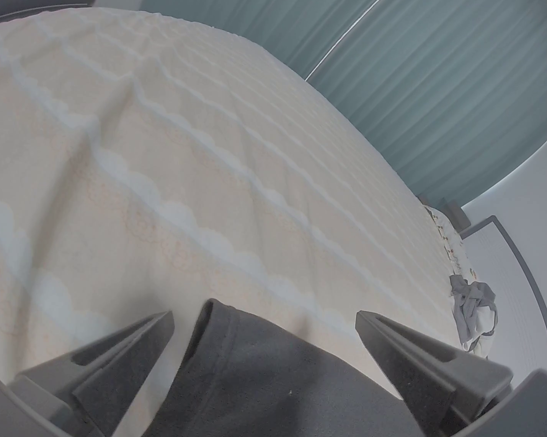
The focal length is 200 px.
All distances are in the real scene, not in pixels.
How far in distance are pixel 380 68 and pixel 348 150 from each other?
113.2 centimetres

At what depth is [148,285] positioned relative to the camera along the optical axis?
0.08 meters

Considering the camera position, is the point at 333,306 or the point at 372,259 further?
the point at 372,259

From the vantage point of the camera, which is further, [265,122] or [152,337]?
[265,122]

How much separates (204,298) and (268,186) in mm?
118

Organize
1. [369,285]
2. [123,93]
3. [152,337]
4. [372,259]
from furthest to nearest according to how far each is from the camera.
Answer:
[372,259]
[369,285]
[123,93]
[152,337]

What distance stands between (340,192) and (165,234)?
248 mm

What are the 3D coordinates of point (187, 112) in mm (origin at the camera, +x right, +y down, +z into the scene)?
(-83, -104, 170)

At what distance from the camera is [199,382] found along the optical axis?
0.07 metres

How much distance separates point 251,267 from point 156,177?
8.6 cm

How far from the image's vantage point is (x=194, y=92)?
7.80 inches

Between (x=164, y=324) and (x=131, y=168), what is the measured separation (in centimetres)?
9.5

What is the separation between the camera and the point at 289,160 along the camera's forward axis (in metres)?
0.24

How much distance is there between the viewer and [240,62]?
39.8 centimetres

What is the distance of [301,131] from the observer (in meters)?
0.33

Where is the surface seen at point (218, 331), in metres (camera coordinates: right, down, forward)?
(-0.027, 0.056, 0.088)

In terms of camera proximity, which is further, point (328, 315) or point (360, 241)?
point (360, 241)

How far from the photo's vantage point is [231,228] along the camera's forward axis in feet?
0.44

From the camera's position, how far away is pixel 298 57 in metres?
1.14

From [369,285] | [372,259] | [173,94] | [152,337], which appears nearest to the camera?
[152,337]

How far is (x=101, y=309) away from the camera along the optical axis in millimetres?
64

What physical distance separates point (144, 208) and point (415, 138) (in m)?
1.74

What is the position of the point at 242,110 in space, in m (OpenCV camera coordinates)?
(-0.041, -0.144, 0.241)
